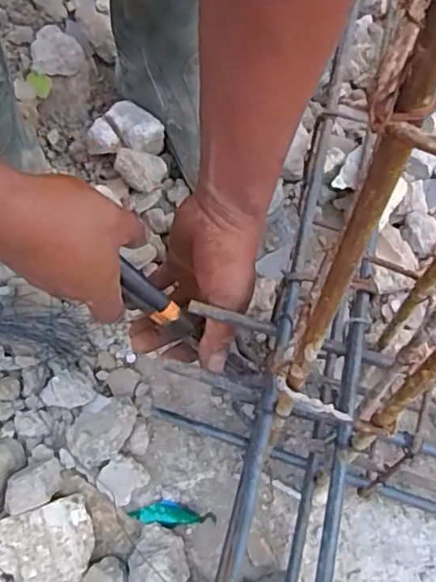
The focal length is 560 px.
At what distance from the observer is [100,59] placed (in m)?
0.675

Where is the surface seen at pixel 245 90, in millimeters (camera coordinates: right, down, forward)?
(18, -130, 361)

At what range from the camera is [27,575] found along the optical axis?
1.449 ft

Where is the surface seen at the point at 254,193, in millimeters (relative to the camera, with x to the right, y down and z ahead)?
(26, -70, 402)

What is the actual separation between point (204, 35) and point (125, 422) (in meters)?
0.319

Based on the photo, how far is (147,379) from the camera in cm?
55.3

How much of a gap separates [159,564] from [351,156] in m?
0.474

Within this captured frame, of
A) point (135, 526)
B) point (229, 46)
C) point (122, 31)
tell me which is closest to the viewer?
point (229, 46)

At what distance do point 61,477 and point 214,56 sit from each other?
1.214 ft

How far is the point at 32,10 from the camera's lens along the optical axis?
641 mm

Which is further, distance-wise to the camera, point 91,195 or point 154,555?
point 154,555

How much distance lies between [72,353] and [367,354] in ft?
0.958

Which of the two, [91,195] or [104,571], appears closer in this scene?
[91,195]

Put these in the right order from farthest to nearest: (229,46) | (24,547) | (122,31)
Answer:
1. (122,31)
2. (24,547)
3. (229,46)

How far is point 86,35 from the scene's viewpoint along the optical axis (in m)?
0.657

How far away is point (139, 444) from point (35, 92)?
41.1 centimetres

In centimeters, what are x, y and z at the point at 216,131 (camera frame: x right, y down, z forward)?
(-0.1, -11.3, 39.2)

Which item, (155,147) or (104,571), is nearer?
(104,571)

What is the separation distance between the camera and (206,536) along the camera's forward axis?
474 mm

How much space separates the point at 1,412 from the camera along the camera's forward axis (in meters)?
0.509

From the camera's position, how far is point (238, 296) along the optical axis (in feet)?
1.395

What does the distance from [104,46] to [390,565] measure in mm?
625

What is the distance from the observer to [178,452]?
20.30 inches
